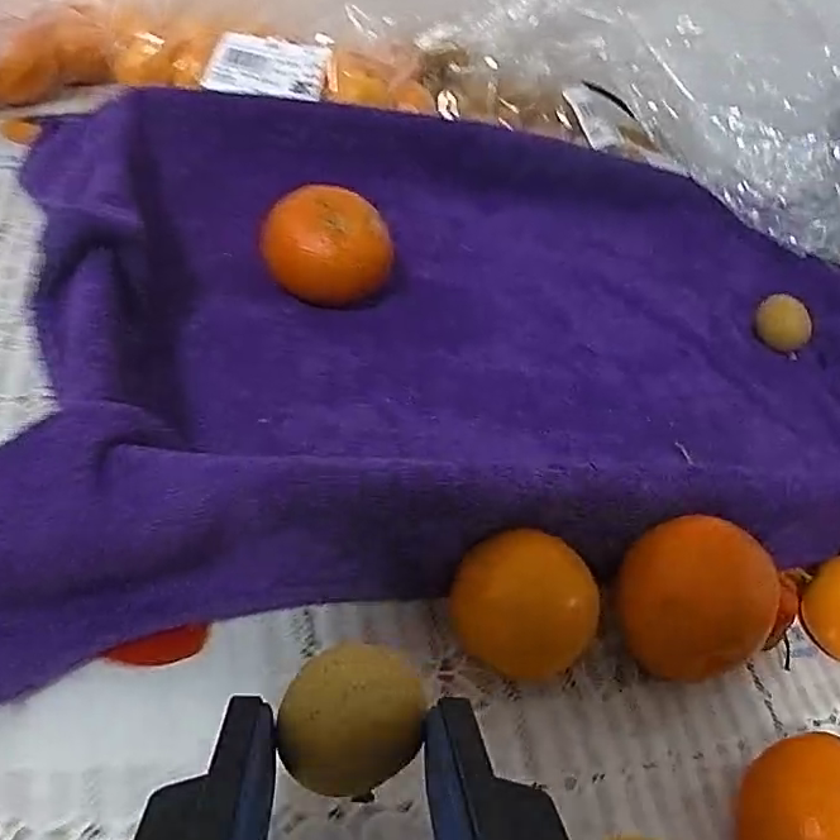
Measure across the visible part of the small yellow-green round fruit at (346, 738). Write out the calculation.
Physical size ≈ 2.5 cm
Endpoints: (336, 796), (364, 644)
Apparent size = √((364 − 336)² + (796 − 644)²) = 155 px
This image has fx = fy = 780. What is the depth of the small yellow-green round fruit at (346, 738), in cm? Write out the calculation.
Depth = focal length × physical size / apparent size = 780 × 2.5 / 155 = 12.6 cm
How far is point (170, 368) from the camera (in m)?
0.21
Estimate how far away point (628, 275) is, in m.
0.31
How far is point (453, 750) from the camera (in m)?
0.10
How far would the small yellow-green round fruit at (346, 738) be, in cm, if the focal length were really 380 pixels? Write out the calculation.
Depth = focal length × physical size / apparent size = 380 × 2.5 / 155 = 6.1 cm
